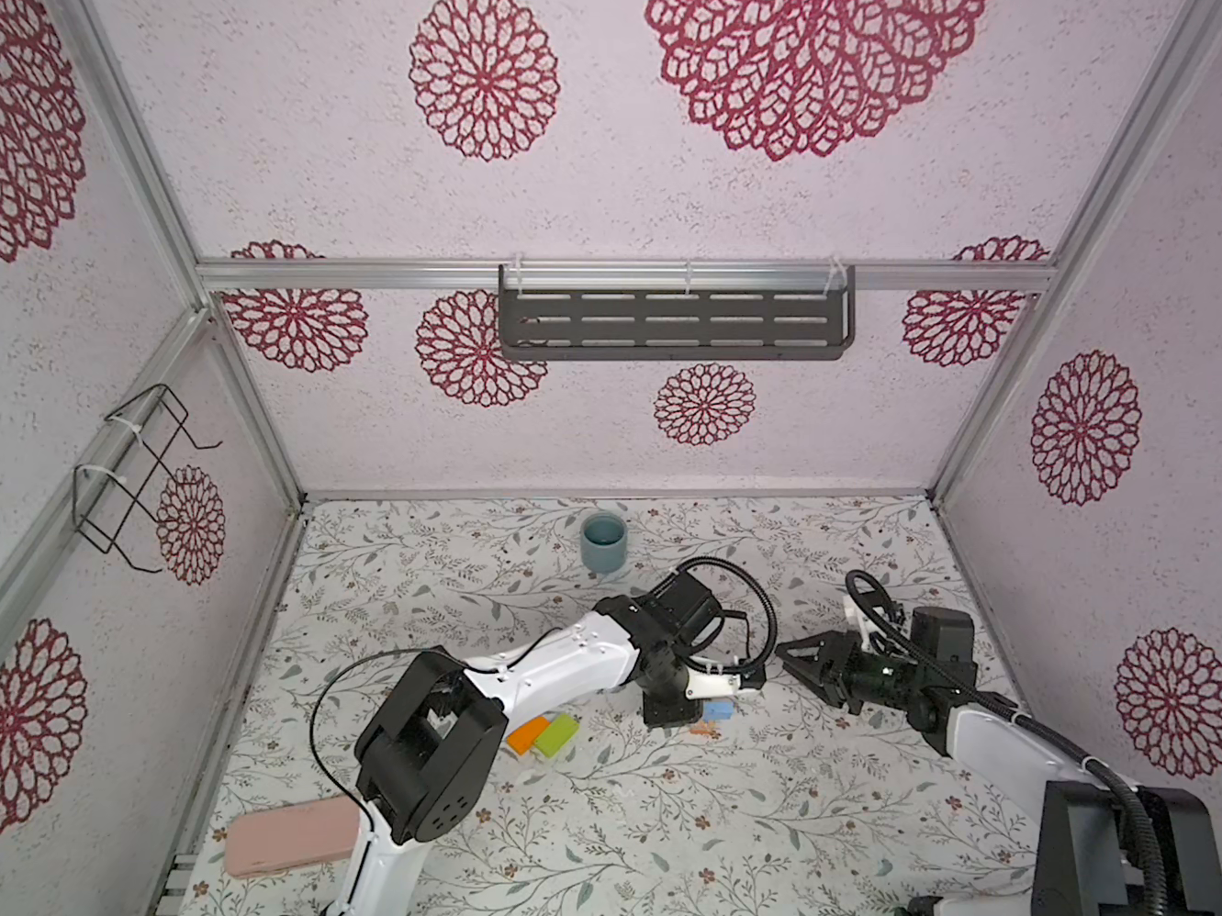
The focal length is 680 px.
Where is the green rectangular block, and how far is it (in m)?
(560, 730), 0.953 m
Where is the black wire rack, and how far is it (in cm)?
(110, 496), 76.3 cm
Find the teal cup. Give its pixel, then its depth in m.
(604, 543), 1.092 m
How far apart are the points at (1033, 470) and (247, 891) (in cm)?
123.3
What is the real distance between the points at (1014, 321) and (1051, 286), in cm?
7.6
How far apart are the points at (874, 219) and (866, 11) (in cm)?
23.5
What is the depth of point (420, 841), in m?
0.526
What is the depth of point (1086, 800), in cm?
45.8
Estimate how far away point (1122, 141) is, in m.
0.822
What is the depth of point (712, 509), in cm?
123.2
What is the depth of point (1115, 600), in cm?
87.3
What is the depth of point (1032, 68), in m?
0.784
